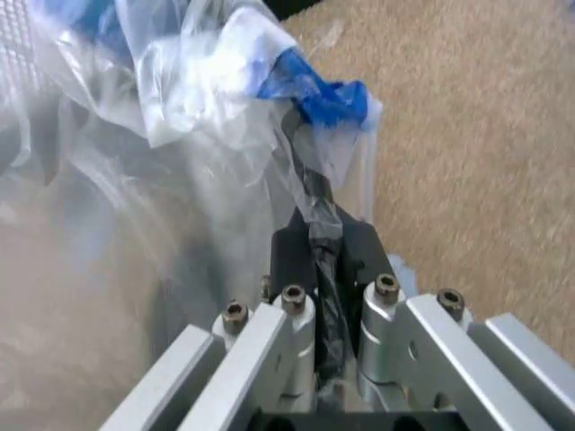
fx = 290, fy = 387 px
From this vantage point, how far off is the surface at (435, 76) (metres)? It's roughly 0.381 m from the lens.
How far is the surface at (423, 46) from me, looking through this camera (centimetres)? It's roughly 39.7 cm from the lens.
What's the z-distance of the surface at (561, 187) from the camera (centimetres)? The camera is 30.9 cm from the surface at (561, 187).
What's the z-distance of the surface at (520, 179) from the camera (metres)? It's roughly 0.322 m from the lens.
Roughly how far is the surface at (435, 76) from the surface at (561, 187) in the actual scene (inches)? My estimate is 6.6 in.
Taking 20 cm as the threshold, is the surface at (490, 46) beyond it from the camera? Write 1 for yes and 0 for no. 1
